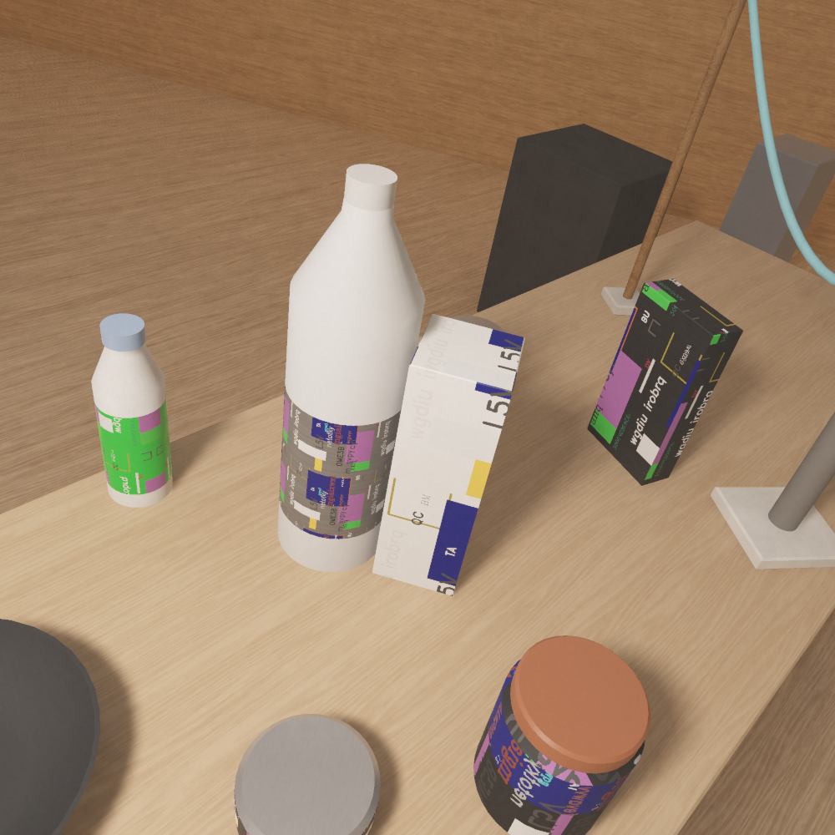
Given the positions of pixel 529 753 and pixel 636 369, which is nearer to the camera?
pixel 529 753

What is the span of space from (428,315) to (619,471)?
1.602 meters

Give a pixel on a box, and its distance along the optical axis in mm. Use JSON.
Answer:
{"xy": [444, 449], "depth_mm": 506}

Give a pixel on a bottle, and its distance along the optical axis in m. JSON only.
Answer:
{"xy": [346, 377], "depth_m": 0.474}

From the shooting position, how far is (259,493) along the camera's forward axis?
0.650m

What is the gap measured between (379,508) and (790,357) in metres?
0.674

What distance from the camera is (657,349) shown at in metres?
0.682

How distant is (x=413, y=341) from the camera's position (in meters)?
0.487

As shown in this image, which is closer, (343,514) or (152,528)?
(343,514)

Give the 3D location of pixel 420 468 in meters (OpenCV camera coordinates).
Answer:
(0.002, 0.035, 0.522)

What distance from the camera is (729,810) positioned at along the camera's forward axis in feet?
4.050

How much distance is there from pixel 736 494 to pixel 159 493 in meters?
0.536

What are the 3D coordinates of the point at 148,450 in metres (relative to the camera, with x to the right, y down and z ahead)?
(-0.211, 0.026, 0.584)

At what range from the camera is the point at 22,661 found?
1.563 ft

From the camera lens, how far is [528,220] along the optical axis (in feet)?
6.834

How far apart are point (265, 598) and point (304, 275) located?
254 mm

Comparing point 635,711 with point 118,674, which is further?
point 118,674

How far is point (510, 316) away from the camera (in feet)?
3.117

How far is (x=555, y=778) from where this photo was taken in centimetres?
40.4
